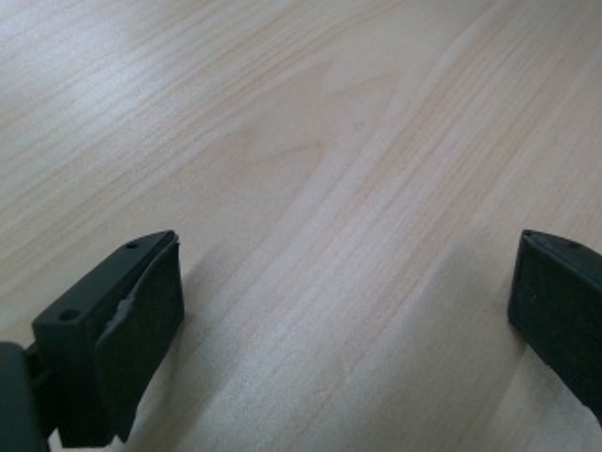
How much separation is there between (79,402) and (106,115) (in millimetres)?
100

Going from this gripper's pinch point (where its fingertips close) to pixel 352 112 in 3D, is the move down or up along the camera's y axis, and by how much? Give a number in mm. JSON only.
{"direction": "up", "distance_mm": 44}

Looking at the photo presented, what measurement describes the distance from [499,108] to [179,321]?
120 mm

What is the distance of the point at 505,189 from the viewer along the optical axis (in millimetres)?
120

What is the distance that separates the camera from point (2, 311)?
0.336ft

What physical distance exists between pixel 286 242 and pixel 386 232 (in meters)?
0.03

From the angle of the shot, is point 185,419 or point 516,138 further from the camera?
point 516,138

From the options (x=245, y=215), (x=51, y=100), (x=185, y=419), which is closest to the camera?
(x=185, y=419)

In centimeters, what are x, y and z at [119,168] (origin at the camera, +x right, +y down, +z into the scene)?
(-5.5, -1.7, 12.3)

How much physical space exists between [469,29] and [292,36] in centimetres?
6.8

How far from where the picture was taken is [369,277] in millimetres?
107

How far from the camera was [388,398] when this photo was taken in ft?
0.30

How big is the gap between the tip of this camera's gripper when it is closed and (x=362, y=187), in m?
0.02

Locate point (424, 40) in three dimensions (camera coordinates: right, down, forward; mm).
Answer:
(46, -70, 152)

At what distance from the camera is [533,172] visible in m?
0.12

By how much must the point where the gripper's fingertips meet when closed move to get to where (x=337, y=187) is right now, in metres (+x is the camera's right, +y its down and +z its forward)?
(-0.001, -0.018, 0.008)

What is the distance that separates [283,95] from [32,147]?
0.08 meters

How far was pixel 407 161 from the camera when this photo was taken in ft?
0.41

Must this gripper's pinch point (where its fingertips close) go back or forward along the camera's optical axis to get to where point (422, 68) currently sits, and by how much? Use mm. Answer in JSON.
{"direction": "forward", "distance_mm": 32}

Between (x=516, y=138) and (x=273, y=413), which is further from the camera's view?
(x=516, y=138)

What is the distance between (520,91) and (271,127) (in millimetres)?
87

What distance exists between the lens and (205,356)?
0.10m

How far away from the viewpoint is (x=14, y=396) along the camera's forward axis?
5.2 centimetres

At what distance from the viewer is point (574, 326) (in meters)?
0.07

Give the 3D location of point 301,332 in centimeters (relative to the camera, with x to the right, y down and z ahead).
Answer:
(0.0, 2.6, 10.0)

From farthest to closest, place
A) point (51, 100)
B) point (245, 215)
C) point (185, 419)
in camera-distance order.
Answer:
point (51, 100)
point (245, 215)
point (185, 419)
